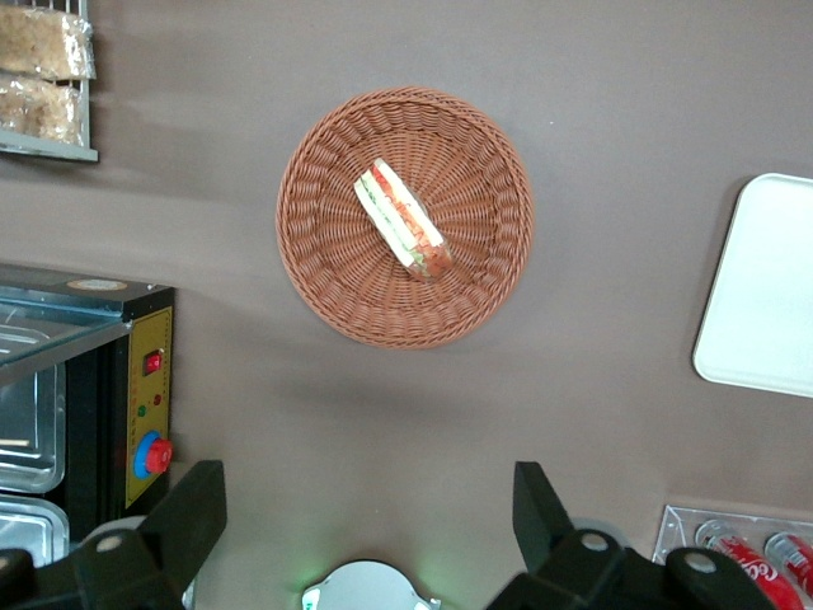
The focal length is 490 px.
<question>If one were laid flat on top of the other, which could completely hide the other from above, the basket at (x=324, y=273) or the sandwich?</question>
<answer>The basket</answer>
<question>If a gripper carried one of them right in front of its camera, which would leave less of the scene visible, the sandwich or the basket at (x=324, y=273)?</question>
<answer>The basket</answer>
